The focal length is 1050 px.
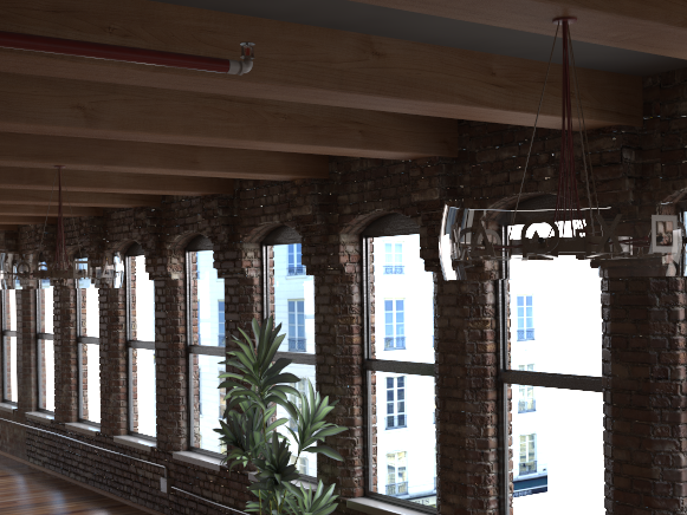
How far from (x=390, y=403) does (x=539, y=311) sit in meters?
1.65

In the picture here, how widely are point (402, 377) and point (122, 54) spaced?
15.6ft

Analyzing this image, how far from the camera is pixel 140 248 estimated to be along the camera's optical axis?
11.3m

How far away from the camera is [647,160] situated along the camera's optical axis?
5.59 meters

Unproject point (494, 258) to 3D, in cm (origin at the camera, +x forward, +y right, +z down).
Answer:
(300, 43, 0)

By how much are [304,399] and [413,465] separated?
938 mm

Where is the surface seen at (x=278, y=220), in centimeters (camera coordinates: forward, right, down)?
(860, -53, -30)

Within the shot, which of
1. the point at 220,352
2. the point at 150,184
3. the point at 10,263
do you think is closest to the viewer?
the point at 10,263

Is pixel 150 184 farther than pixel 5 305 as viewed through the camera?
No

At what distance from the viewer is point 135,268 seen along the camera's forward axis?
1145 cm

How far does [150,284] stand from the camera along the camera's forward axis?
36.5ft

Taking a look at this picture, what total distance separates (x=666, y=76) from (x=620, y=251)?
9.54ft

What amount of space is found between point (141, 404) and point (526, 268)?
350 inches

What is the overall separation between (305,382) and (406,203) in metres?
2.12

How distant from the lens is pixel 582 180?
573 cm

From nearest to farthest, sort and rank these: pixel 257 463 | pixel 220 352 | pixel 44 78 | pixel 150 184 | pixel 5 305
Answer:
pixel 44 78
pixel 257 463
pixel 150 184
pixel 220 352
pixel 5 305

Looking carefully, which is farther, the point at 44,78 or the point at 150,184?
the point at 150,184

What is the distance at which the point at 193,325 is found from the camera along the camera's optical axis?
33.9 ft

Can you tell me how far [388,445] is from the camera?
305 inches

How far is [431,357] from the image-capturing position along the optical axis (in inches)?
291

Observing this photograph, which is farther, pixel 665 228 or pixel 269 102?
pixel 269 102

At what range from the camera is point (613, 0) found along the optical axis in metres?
3.28

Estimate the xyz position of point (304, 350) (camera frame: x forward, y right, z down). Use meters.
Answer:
(8.71, -0.33, 0.77)
